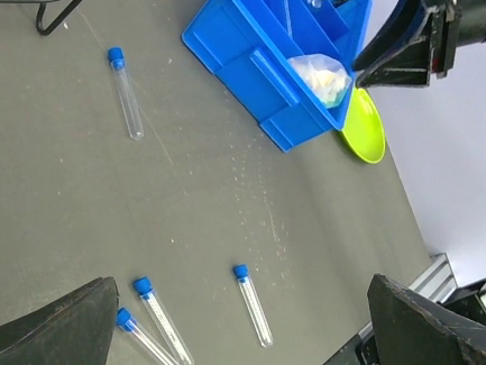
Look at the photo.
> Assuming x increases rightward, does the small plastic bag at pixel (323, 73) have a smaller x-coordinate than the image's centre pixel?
No
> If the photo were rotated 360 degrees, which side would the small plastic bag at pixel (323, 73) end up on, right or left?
Right
